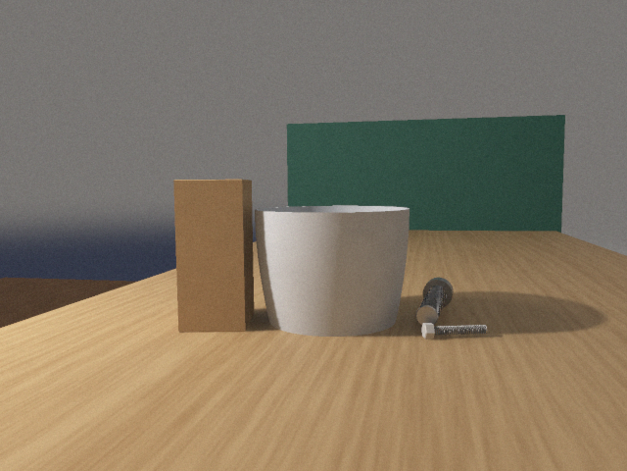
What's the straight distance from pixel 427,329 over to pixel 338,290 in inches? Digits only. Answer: 3.3
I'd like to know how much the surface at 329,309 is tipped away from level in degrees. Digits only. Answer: 80
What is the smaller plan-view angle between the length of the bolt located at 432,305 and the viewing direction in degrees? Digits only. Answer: 18
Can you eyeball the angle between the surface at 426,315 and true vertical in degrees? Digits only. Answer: 0
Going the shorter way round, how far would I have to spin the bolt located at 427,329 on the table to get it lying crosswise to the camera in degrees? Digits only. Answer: 4
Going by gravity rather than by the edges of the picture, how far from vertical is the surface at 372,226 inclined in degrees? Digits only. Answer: 1
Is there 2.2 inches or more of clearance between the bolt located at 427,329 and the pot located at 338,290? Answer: No.
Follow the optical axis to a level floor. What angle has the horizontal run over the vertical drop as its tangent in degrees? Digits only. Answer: 85
